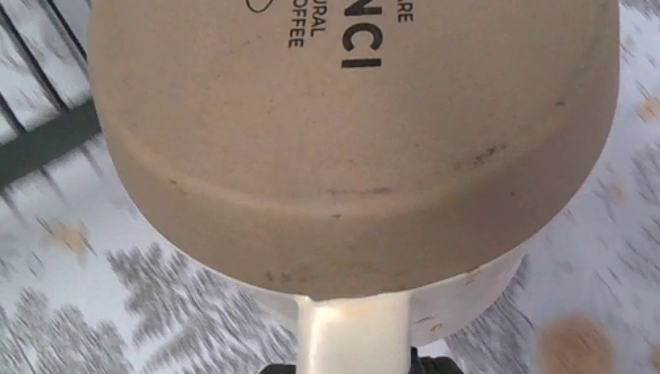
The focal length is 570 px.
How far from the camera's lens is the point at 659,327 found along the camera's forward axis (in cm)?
28.5

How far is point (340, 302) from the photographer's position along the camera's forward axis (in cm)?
8.4

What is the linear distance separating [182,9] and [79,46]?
19.3cm

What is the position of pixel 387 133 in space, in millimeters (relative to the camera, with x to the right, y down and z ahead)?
(8, -7, 74)

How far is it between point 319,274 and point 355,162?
0.02 meters

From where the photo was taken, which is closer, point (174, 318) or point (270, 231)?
point (270, 231)

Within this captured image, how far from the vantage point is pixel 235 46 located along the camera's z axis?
83mm

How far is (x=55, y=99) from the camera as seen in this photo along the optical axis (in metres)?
0.25

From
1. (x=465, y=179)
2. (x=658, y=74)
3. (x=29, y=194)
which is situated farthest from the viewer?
(x=658, y=74)

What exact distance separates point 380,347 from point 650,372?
0.858ft

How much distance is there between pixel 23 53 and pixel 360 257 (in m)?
0.23

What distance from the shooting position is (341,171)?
73mm

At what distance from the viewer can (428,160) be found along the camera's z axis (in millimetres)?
72

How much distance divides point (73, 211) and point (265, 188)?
0.20m

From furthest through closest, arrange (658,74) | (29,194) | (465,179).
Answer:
(658,74)
(29,194)
(465,179)

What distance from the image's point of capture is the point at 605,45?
0.249ft

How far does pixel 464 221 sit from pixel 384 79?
0.02 meters

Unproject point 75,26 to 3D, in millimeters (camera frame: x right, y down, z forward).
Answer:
(-113, -71, 256)

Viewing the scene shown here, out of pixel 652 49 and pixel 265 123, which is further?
pixel 652 49

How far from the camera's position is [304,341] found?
8.4 cm

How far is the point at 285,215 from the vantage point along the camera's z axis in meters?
0.07

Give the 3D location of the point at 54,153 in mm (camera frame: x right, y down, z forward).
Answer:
(-101, -12, 211)

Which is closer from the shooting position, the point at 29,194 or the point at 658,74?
the point at 29,194
